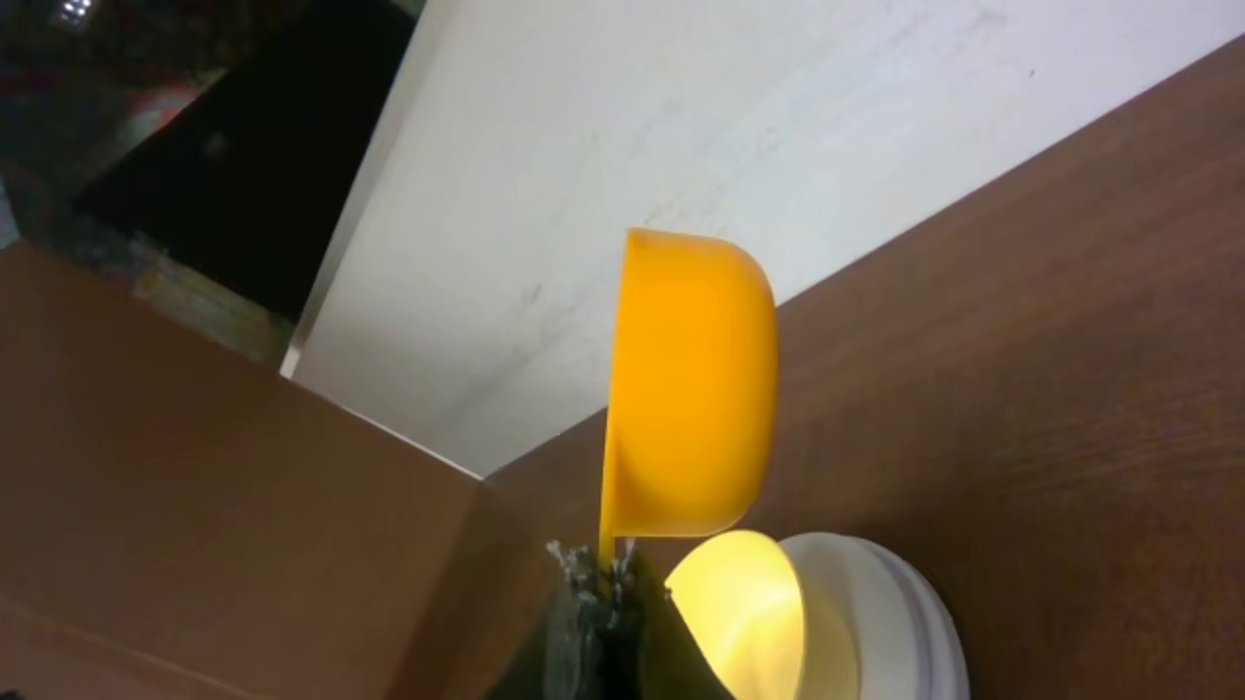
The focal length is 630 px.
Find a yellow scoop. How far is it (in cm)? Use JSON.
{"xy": [693, 382], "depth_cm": 10.5}
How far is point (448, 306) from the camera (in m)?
0.741
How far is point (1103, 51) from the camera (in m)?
0.358
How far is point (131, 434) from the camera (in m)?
0.871
